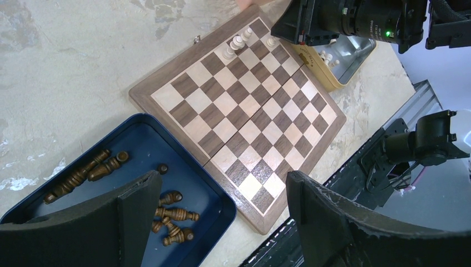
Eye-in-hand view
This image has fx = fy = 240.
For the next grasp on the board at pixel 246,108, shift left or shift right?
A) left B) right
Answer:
B) right
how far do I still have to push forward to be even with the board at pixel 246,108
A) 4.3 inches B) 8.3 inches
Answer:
B) 8.3 inches
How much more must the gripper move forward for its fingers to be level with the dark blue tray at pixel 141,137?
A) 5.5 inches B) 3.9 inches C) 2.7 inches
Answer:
A) 5.5 inches
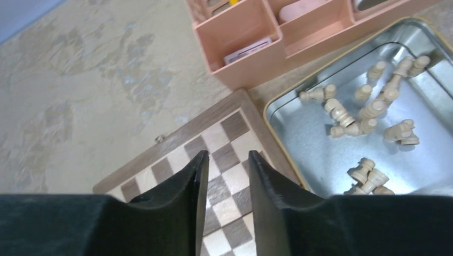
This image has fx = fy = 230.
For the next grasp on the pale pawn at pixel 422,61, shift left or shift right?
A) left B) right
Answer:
B) right
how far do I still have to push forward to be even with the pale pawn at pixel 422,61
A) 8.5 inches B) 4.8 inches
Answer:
B) 4.8 inches
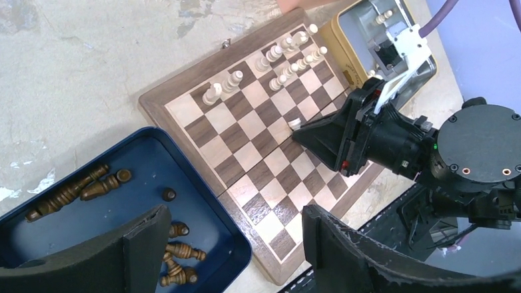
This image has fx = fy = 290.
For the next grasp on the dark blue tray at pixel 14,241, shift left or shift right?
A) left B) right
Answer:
A) left
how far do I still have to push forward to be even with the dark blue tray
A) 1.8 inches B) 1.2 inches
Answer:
A) 1.8 inches
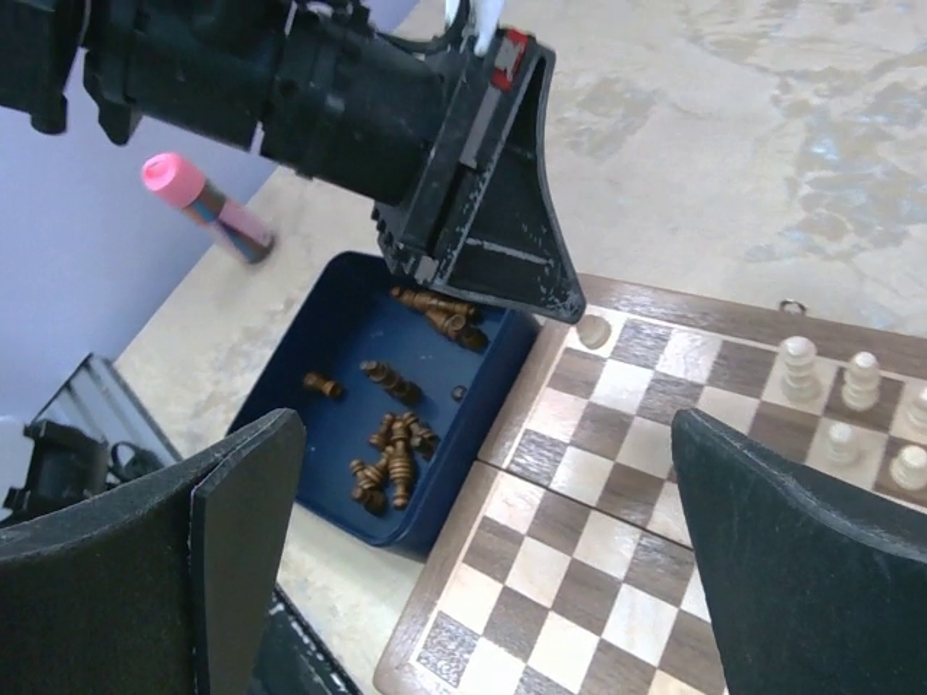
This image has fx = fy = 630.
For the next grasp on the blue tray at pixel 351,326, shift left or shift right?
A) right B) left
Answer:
B) left
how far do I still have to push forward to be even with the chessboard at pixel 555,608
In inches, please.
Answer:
0.9 inches
